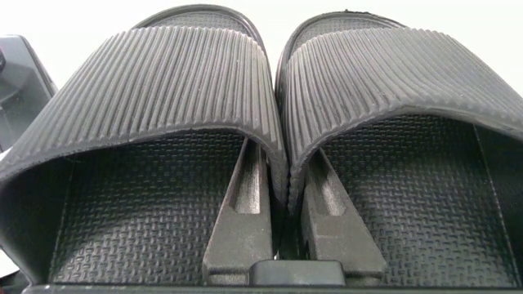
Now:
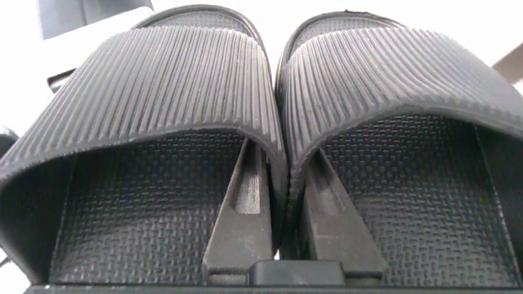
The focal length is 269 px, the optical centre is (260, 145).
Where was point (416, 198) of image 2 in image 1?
moved
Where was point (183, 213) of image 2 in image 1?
moved
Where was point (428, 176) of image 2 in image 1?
moved
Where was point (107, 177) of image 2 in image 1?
on the gripper
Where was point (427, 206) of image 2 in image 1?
moved
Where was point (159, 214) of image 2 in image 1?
moved
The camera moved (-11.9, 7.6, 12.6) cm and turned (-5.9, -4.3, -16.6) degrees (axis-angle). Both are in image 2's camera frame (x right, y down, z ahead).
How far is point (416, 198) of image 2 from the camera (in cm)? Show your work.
In image 1: it moved, so can't triangulate
Depth ≈ 10.7 cm
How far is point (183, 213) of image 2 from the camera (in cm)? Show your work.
In image 1: it moved, so can't triangulate
Depth ≈ 10.2 cm
